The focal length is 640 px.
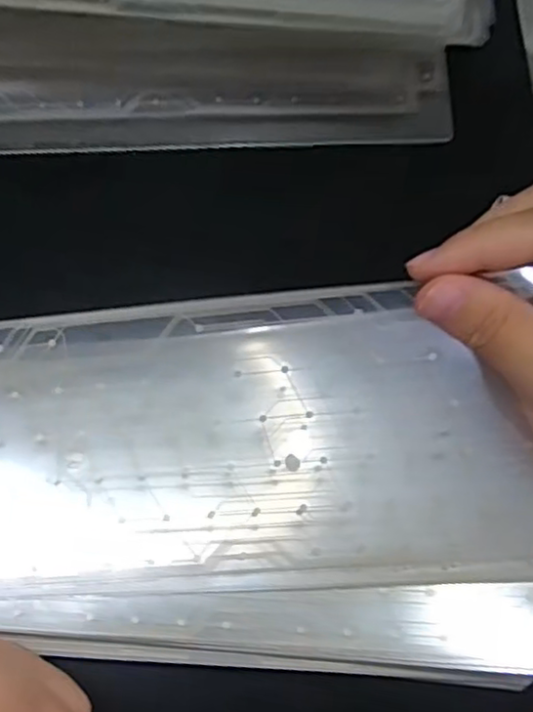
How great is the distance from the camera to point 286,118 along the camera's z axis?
0.37m

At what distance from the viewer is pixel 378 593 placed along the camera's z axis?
25.9cm

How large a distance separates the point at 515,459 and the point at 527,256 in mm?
80

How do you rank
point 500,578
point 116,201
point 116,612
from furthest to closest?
point 116,201, point 500,578, point 116,612

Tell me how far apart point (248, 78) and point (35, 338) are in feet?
0.57

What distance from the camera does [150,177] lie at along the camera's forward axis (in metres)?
0.64

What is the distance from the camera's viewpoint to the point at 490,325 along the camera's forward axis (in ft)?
0.81

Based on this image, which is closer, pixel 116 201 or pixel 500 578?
pixel 500 578

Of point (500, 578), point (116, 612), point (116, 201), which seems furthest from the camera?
point (116, 201)

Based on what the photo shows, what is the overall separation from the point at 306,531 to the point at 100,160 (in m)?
0.45

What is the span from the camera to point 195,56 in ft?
1.14

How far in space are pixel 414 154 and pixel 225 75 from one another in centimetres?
32.7

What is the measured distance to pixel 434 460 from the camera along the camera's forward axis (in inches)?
10.91

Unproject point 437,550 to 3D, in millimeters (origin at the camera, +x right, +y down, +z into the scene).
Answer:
(69, 84, 271)

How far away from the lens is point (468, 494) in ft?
0.90

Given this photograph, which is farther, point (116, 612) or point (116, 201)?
point (116, 201)

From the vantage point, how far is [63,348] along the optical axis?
0.856 ft

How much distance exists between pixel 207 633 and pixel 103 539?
57 mm

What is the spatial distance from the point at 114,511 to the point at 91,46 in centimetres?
22.1

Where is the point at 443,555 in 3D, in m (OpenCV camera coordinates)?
(0.072, 0.086, 0.270)

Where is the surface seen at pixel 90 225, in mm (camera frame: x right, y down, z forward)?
(-169, -112, 620)

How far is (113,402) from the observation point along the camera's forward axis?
26.3 centimetres
